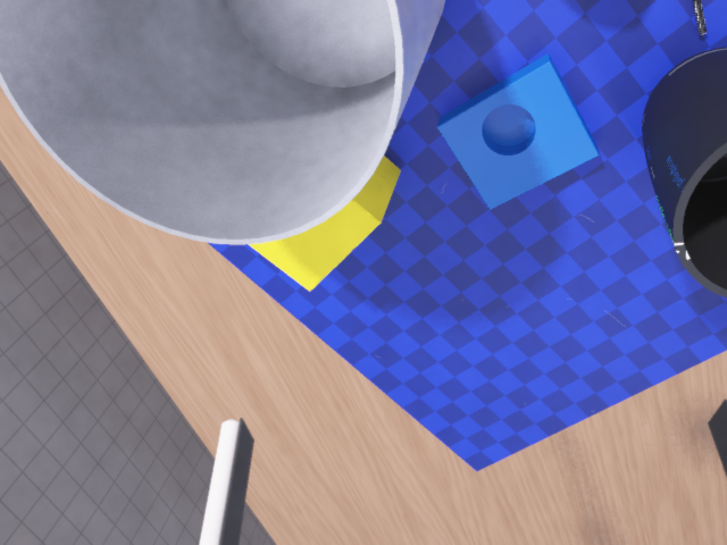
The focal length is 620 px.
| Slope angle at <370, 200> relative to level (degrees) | 90 deg |
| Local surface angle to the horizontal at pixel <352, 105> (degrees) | 89 deg |
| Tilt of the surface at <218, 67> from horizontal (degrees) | 89 deg |
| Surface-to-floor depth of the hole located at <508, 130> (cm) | 1.3 centimetres |
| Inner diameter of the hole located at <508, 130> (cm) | 2.8 centimetres |
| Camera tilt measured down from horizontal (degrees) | 54 deg |
